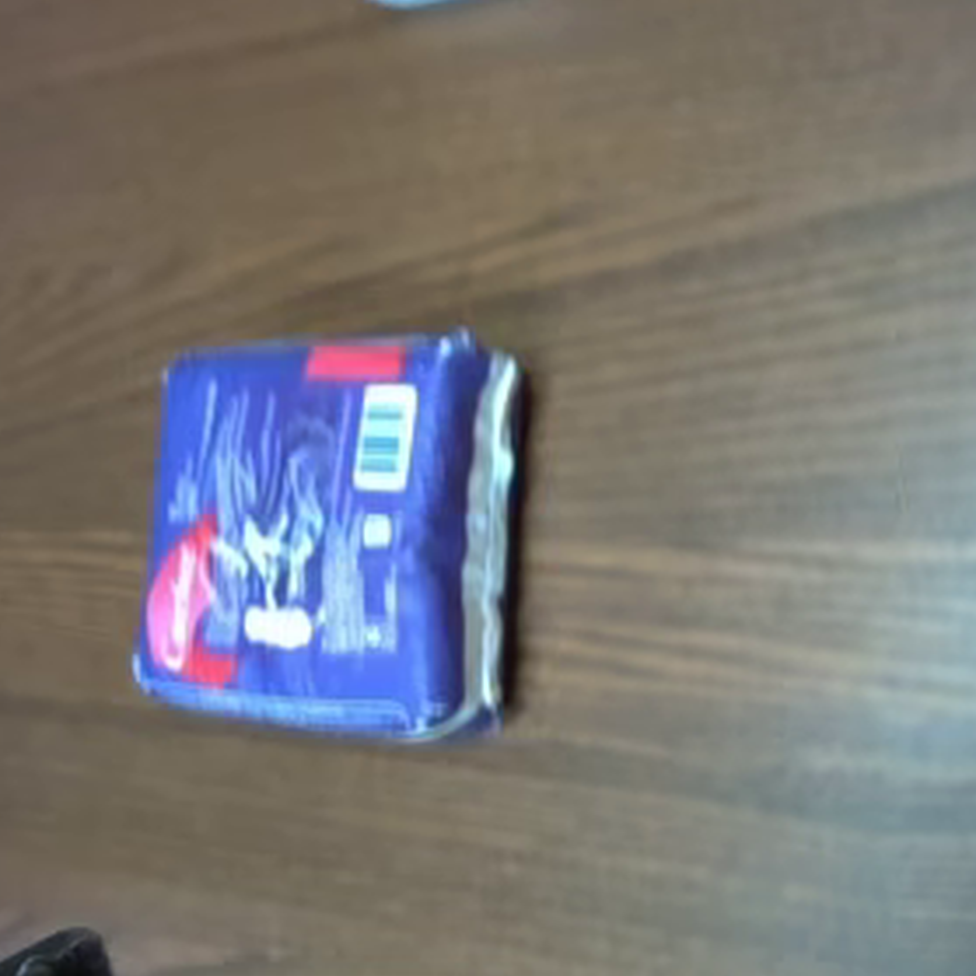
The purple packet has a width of 4.9 inches.
